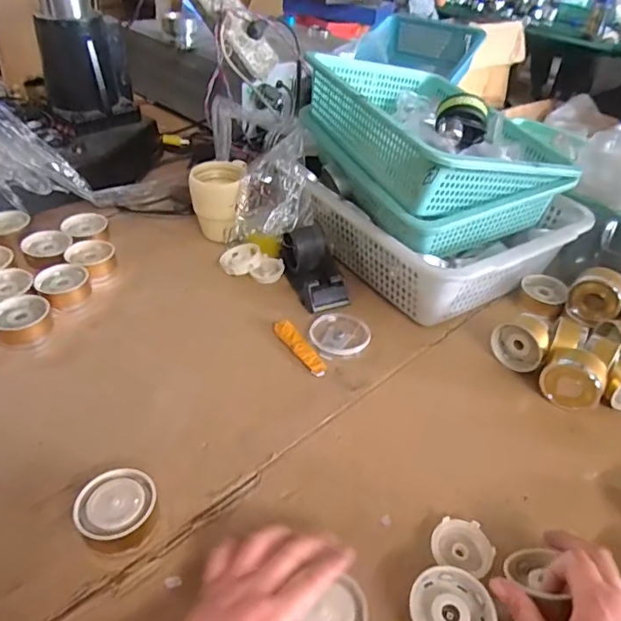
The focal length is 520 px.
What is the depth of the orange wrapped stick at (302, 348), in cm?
66.2
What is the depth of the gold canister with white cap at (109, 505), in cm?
46.4
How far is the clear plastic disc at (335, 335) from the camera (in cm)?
68.2
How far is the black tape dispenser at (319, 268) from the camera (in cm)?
74.1
